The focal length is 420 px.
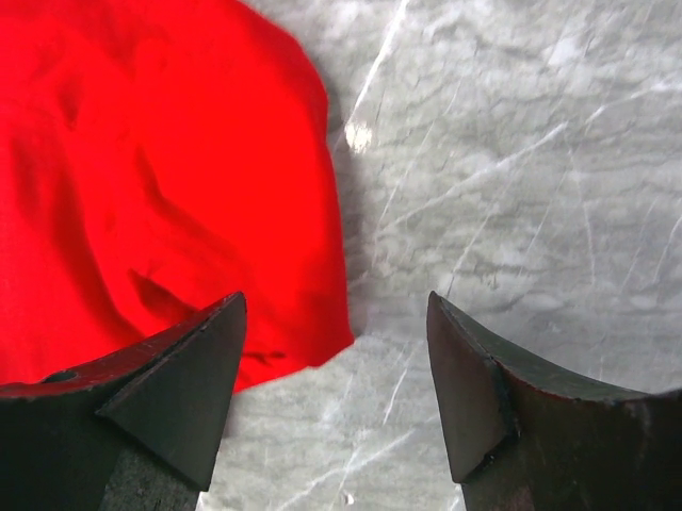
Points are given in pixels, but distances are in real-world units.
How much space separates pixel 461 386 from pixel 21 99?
0.248m

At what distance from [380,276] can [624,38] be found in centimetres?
13.8

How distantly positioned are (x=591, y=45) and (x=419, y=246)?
0.107m

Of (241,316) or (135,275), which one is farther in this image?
(135,275)

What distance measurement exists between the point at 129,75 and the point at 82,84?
3.0 cm

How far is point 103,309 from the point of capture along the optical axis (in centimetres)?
20.9

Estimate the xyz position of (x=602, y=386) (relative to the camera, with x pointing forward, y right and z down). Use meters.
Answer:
(0.072, 0.044, 0.023)

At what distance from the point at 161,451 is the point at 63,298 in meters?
0.166

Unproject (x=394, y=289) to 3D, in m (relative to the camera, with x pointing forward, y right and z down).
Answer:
(0.197, 0.021, 0.017)

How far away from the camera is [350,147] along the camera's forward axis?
0.193 meters

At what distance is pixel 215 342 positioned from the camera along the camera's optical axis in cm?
11.6

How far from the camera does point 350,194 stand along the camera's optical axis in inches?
7.70

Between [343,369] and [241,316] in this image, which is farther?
[343,369]

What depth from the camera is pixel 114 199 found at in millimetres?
201

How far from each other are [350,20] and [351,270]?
113 millimetres

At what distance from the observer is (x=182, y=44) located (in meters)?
0.179

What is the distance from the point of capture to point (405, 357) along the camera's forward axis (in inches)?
7.87

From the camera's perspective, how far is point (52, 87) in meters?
0.207

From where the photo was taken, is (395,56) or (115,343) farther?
(115,343)

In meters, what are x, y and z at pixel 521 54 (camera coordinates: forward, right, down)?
(0.172, 0.071, -0.082)

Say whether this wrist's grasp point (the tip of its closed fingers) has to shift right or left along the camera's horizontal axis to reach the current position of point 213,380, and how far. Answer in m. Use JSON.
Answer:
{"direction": "left", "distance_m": 0.032}

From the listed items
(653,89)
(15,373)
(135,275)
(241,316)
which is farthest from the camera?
(15,373)

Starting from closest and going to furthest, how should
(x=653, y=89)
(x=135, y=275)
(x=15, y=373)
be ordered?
(x=653, y=89)
(x=135, y=275)
(x=15, y=373)

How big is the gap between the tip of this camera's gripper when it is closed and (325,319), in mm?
32

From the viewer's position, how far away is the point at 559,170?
0.573 feet

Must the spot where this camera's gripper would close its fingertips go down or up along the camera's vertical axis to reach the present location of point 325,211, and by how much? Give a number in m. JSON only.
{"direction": "up", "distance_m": 0.036}

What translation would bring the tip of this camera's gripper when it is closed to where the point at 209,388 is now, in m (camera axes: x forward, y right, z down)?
(-0.038, -0.032, 0.017)
